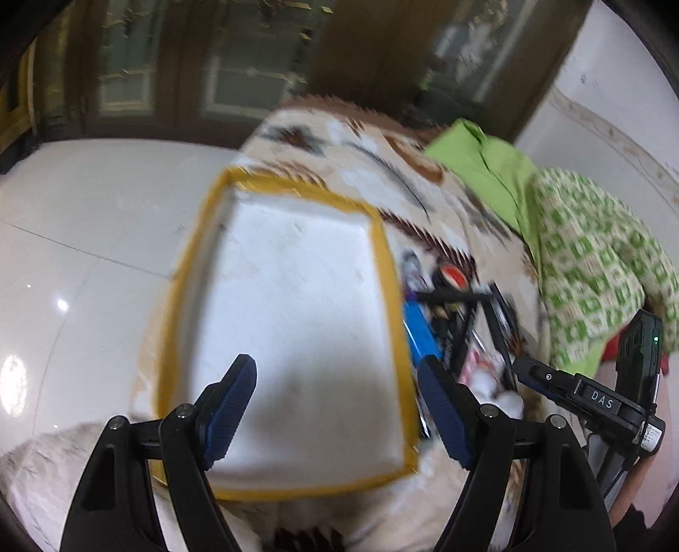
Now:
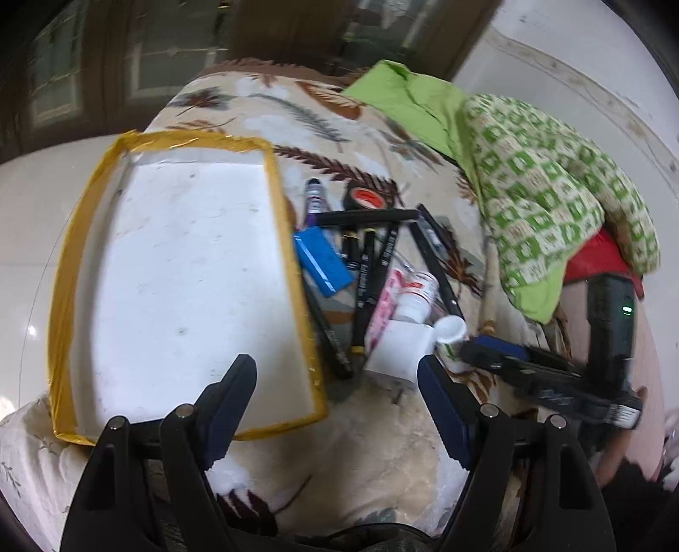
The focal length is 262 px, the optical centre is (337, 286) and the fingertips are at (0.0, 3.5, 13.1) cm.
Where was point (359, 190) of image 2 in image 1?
[447, 266]
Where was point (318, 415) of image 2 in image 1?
[406, 469]
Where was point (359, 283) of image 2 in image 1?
[443, 357]
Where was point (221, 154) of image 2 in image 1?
[328, 211]
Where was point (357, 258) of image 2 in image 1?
[443, 334]
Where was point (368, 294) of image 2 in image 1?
[451, 368]
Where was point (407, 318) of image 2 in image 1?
[479, 392]
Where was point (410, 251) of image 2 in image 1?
[483, 329]
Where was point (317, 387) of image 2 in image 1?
[415, 449]
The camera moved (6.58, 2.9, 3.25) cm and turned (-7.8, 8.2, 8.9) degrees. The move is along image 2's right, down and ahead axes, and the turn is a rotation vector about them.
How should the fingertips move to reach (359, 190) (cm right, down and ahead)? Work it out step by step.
Match in image 1: (447, 266)
Lens distortion: too large to triangulate
Depth ~ 31.9 cm
Right of the camera ~ 2.9 cm
Down from the camera ~ -12.4 cm
Offset = (right, down, depth) - fingertips = (2.9, -12.4, 31.9) - (0.0, 3.5, 13.1) = (2.9, -15.9, 18.8) cm
Between the fingers? no
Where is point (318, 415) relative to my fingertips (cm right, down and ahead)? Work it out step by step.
Match in image 1: (406, 469)
Lens distortion: too large to triangulate
Depth ~ 15.9 cm
Right of the camera ~ -1.3 cm
Down from the camera ~ 8.5 cm
Offset = (right, down, depth) - fingertips = (-1.3, 8.5, 15.9) - (0.0, 3.5, 13.1) = (-1.3, 5.0, 2.8) cm
Between the fingers? no
